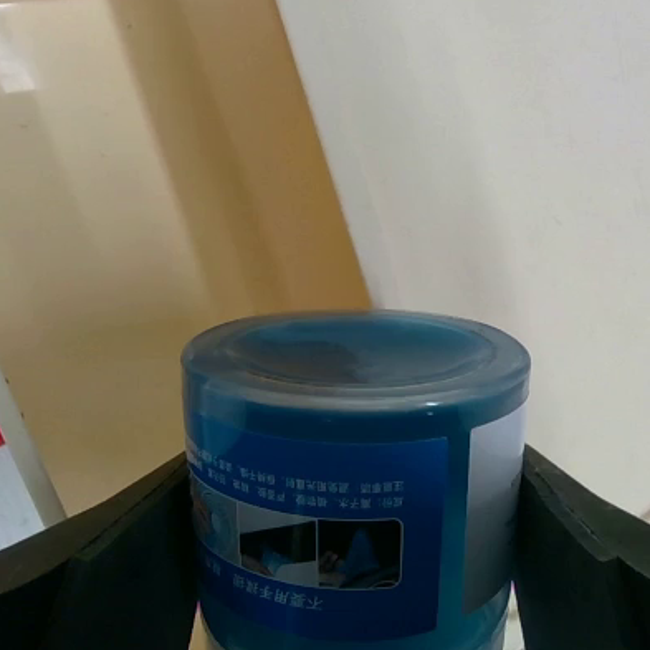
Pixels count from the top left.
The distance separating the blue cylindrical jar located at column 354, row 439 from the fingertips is 5.6 centimeters.
